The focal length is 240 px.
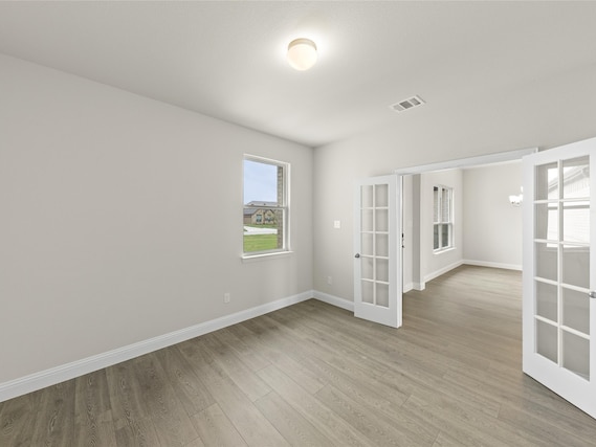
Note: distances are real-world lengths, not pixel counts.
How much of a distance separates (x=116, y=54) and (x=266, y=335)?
10.2 ft

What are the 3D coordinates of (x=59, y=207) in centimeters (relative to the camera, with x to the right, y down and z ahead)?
(-210, -14, 213)

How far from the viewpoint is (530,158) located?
2.20 meters

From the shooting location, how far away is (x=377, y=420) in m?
1.74

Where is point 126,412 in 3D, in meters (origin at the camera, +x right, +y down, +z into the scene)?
(-1.28, 1.41, 1.81)

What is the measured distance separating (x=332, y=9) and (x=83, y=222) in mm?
2672

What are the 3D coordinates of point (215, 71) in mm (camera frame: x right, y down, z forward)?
(-734, -1343, 2143)

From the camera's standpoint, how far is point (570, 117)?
2.14 m

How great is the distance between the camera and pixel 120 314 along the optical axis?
2.45 meters

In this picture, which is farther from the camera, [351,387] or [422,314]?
[422,314]

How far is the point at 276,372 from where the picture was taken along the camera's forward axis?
7.53 ft

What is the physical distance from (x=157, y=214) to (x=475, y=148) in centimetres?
355

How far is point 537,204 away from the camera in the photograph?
85.9 inches

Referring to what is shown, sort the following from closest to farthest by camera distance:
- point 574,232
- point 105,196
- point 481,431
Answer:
point 481,431, point 574,232, point 105,196

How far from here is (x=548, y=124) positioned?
88.4 inches

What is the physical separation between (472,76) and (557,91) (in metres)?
0.75

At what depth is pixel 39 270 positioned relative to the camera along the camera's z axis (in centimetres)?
205

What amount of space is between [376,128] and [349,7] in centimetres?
214

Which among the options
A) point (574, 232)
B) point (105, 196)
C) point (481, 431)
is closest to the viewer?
point (481, 431)

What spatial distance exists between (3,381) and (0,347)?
0.28m

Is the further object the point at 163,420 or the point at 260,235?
the point at 260,235

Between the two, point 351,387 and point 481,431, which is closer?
point 481,431

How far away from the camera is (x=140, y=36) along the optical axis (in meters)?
1.73
